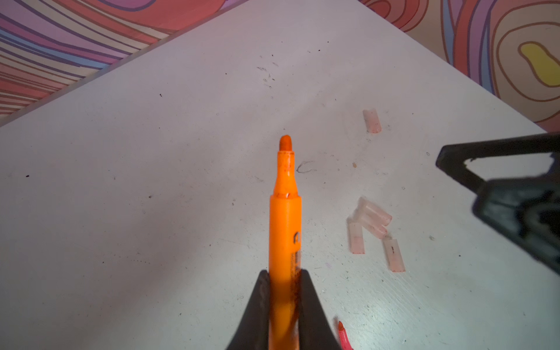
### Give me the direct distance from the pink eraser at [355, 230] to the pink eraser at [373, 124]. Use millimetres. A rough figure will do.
Roughly 164 millimeters

